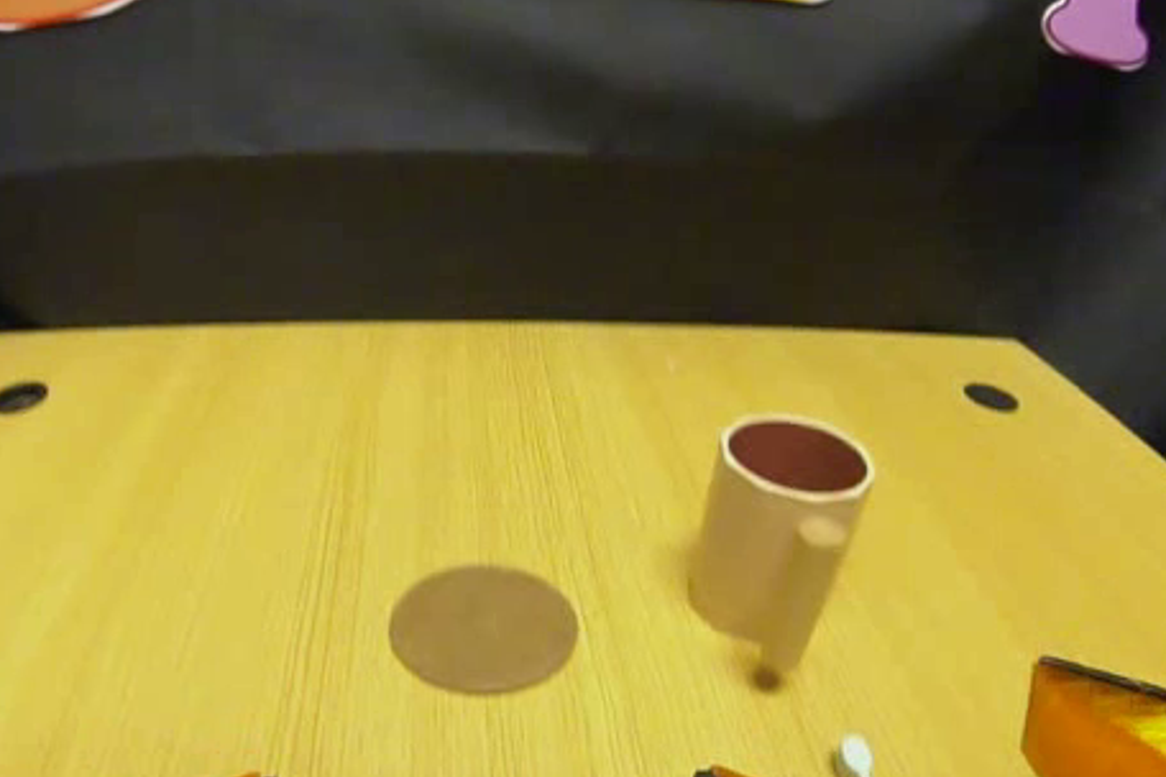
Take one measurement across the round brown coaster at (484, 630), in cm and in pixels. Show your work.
Physical span ≈ 8.8 cm
Edges: (389, 630), (576, 630)
Span in the image = 576 − 389 = 187 px
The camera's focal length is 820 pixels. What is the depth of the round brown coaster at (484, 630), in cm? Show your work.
Distance = focal length × physical span / span in the image = 820 × 8.8 / 187 = 38.6 cm
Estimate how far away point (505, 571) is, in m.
0.416
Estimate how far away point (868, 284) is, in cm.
68.3
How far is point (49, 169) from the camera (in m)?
0.562
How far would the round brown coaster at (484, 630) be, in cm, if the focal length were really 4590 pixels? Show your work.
Distance = focal length × physical span / span in the image = 4590 × 8.8 / 187 = 216.0 cm
